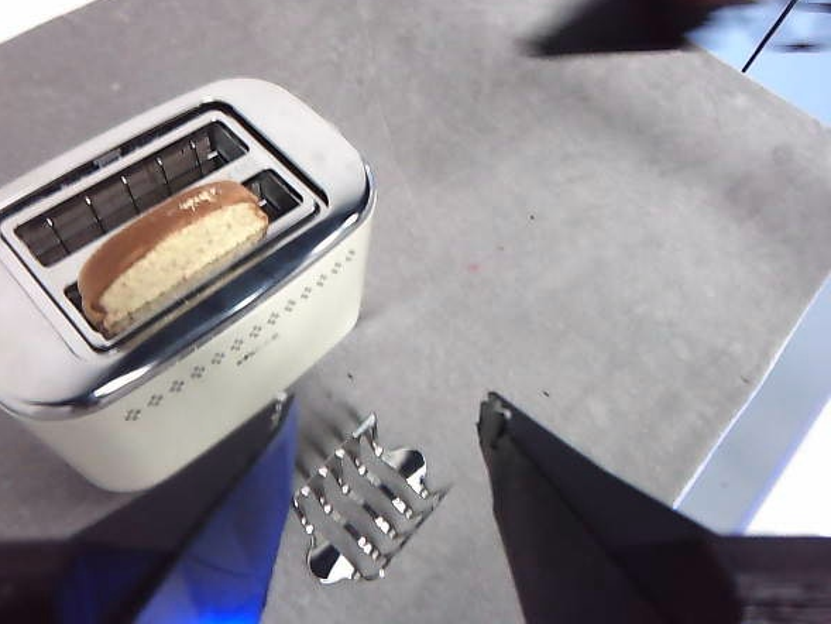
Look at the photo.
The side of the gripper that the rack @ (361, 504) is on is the left.
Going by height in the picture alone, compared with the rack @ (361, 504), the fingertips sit higher.
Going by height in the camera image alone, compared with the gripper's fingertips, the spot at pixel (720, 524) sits lower.
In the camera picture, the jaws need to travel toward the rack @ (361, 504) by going down.
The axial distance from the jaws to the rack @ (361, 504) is 27.9 centimetres.
